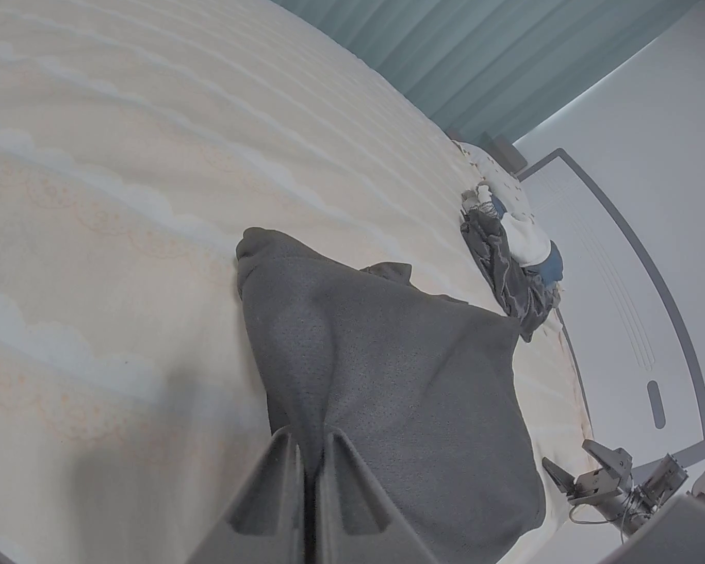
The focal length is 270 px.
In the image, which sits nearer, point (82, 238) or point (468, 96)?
point (82, 238)

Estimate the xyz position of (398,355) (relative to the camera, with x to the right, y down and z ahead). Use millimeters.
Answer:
(28, 43, 155)

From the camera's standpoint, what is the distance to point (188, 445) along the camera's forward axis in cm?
7.4

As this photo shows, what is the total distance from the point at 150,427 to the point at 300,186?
17.6cm

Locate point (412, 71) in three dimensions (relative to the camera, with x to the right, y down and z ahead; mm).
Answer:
(352, -1103, 1209)

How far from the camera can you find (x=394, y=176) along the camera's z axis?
13.47 inches

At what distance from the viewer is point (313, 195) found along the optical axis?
19.5 centimetres

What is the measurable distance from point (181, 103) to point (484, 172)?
117.7cm

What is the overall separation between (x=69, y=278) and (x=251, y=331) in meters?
0.08

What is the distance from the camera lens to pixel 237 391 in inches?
3.83

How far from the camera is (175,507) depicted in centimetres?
5.9

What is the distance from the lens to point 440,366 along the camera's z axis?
18.7 centimetres

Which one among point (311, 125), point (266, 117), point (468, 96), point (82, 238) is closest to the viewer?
point (82, 238)

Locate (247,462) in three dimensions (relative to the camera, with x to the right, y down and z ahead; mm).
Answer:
(-39, 71, 86)

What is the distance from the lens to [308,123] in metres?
0.26

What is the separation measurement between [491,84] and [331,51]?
45.00 inches

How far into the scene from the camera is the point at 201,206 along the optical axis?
0.407ft

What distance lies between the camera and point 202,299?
10.5 cm

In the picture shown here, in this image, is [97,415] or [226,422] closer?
[97,415]

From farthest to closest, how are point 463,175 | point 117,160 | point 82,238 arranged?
point 463,175 → point 117,160 → point 82,238

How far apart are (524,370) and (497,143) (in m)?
1.60

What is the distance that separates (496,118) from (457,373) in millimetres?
1827

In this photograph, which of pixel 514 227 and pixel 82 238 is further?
pixel 514 227
